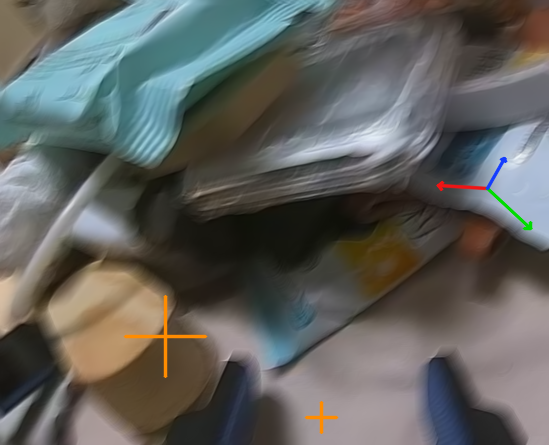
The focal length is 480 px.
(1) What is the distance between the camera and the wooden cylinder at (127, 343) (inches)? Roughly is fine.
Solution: about 5 in
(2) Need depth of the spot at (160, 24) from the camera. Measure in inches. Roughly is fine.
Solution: about 4 in
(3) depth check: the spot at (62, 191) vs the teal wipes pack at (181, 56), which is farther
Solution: the spot at (62, 191)
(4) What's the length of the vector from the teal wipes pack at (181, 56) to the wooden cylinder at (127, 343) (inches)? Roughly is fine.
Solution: about 3 in
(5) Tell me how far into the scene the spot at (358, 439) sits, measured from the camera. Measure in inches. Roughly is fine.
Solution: about 4 in
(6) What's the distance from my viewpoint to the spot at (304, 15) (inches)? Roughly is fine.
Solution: about 5 in
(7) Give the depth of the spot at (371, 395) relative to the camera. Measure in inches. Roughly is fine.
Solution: about 4 in
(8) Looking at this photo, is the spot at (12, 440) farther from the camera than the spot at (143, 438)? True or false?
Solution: true
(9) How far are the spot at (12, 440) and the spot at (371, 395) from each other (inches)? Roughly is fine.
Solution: about 7 in
